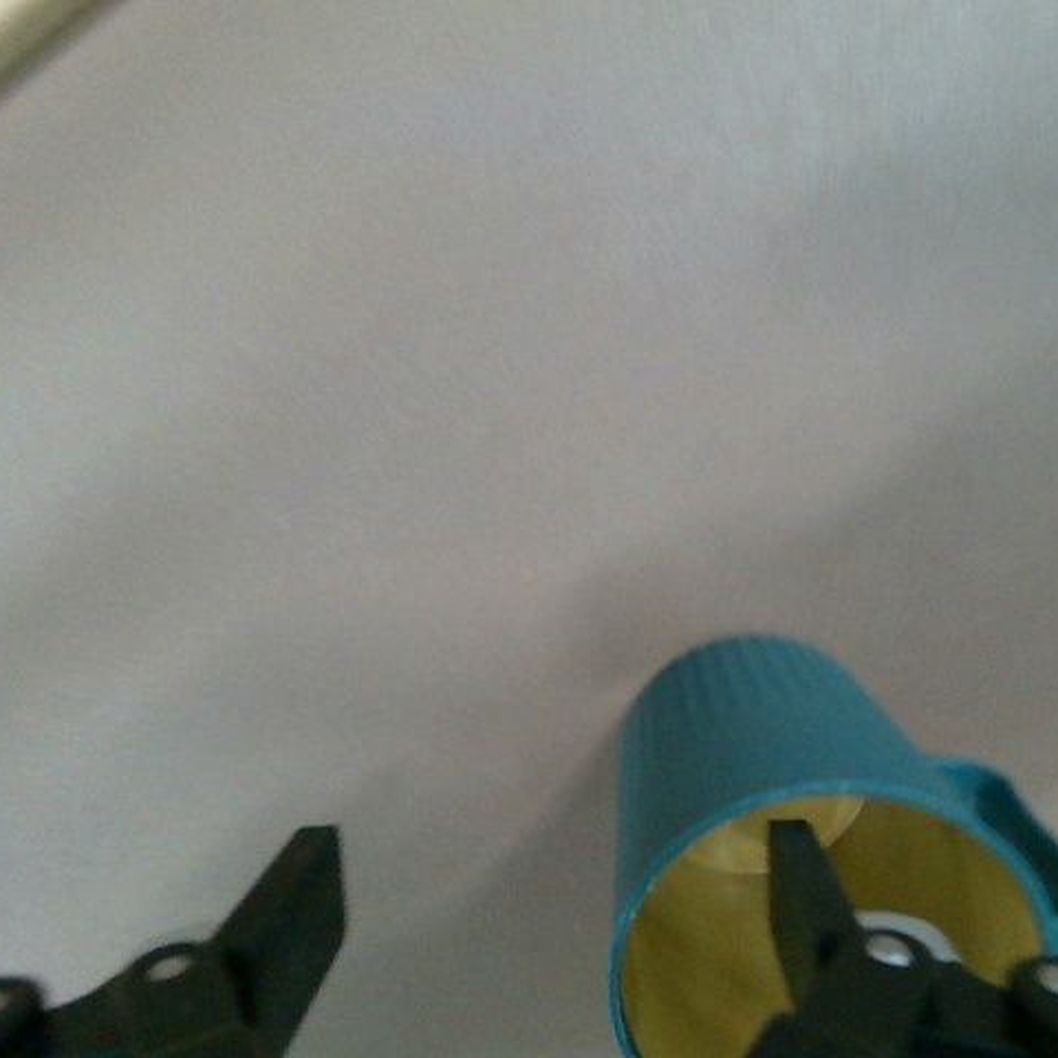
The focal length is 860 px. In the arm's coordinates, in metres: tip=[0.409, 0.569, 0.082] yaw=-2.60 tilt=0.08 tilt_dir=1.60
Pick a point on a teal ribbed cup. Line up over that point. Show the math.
Teal ribbed cup: pixel (752, 761)
Where the gripper would land: (585, 682)
Gap right in the image ~ 0.039 m
Gap up in the image ~ 0.010 m (measured in the arm's xy plane; from this camera angle, the point appears below the landing spot)
Image right, in the arm's axes = (cos(yaw), sin(yaw)) = (cos(-2.60), sin(-2.60)) = (-0.857, -0.516)
Image up, in the arm's axes = (-sin(yaw), cos(yaw)) = (0.516, -0.857)
Move = gap right * image right + gap up * image up = 0.039 * (-0.857, -0.516) + 0.010 * (0.516, -0.857) = (-0.028, -0.029) m
Target = tip + move = (0.409, 0.569) + (-0.028, -0.029) = (0.381, 0.540) m
Distance to move = sqrt((-0.028)**2 + (-0.029)**2) = 0.040 m
Lined up already (within 0.02 m)? 0.040 >= 0.02, so no
